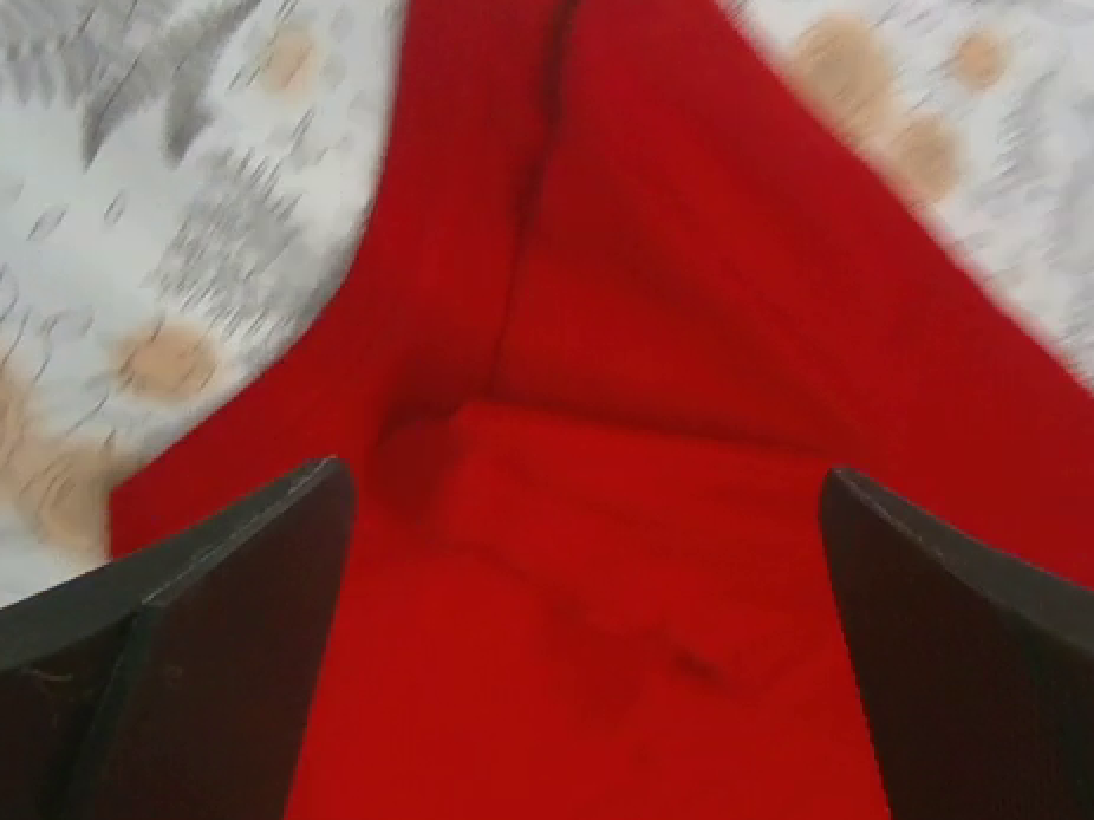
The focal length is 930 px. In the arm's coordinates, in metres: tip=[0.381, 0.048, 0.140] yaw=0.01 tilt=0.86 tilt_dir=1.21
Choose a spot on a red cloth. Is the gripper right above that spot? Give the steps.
Red cloth: at (634, 303)
Going straight down, the gripper lands at: (423, 402)
Error right in the picture ≈ 0.060 m
Error up in the picture ≈ 0.027 m
Picture right, in the arm's axes = (cos(yaw), sin(yaw)) = (cos(0.01), sin(0.01)) = (1.000, 0.010)
Picture up, in the arm's axes = (-sin(yaw), cos(yaw)) = (-0.010, 1.000)
Move = error right × picture right + error up × picture up = 0.060 × (1.000, 0.010) + 0.027 × (-0.010, 1.000) = (0.060, 0.028) m
New position = tip + move = (0.381, 0.048) + (0.060, 0.028) = (0.441, 0.076) m
Length of the move = √(0.060² + 0.028²) = 0.066 m
Lined up (within 0.02 m)? 0.066 ≥ 0.02, so no
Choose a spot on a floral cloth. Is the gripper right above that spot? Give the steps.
Floral cloth: at (1073, 10)
Going straight down, the gripper lands at: (423, 402)
Error right in the picture ≈ 0.224 m
Error up in the picture ≈ 0.128 m
Picture right, in the arm's axes = (cos(yaw), sin(yaw)) = (cos(0.01), sin(0.01)) = (1.000, 0.010)
Picture up, in the arm's axes = (-sin(yaw), cos(yaw)) = (-0.010, 1.000)
Move = error right × picture right + error up × picture up = 0.224 × (1.000, 0.010) + 0.128 × (-0.010, 1.000) = (0.223, 0.130) m
New position = tip + move = (0.381, 0.048) + (0.223, 0.130) = (0.604, 0.178) m
Length of the move = √(0.223² + 0.130²) = 0.258 m
Lined up (within 0.02 m)? 0.258 ≥ 0.02, so no
